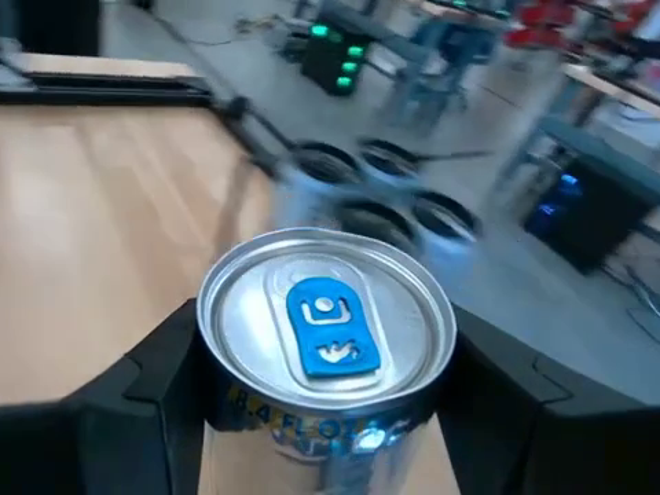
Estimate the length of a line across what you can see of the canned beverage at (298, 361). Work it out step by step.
Physical span ~ 4.4 cm
Endpoints: (211, 363), (448, 359)
Span in the image = sqrt((448 - 211)**2 + (363 - 359)**2) = 237 px
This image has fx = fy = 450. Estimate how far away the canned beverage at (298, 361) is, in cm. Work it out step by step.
Depth = focal length * physical span / span in the image = 450 * 4.4 / 237 = 8.4 cm
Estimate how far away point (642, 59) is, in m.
2.468
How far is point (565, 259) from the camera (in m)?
2.504
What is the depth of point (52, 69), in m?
0.722
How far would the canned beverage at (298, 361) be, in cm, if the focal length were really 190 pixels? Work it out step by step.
Depth = focal length * physical span / span in the image = 190 * 4.4 / 237 = 3.5 cm
